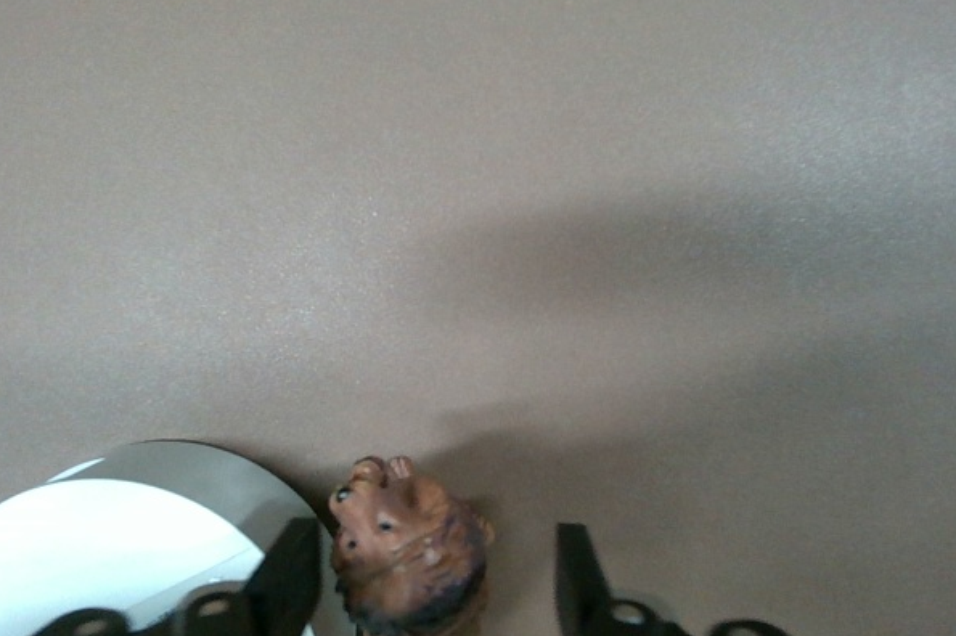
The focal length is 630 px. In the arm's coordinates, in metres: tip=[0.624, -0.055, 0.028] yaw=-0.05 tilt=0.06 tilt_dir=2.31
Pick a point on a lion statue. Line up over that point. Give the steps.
Lion statue: at (408, 550)
Going straight down, the gripper lands at: (436, 576)
Error right in the picture ≈ -0.002 m
Error up in the picture ≈ 0.020 m
Picture right, in the arm's axes = (cos(yaw), sin(yaw)) = (cos(-0.05), sin(-0.05)) = (0.999, -0.050)
Picture up, in the arm's axes = (-sin(yaw), cos(yaw)) = (0.050, 0.999)
Move = error right × picture right + error up × picture up = -0.002 × (0.999, -0.050) + 0.020 × (0.050, 0.999) = (-0.001, 0.020) m
Target = tip + move = (0.624, -0.055) + (-0.001, 0.020) = (0.623, -0.035) m
Distance to move = √((-0.001)² + 0.020²) = 0.02002 m
Lined up to begin with (within 0.02 m)? 0.02002 ≥ 0.02, so no
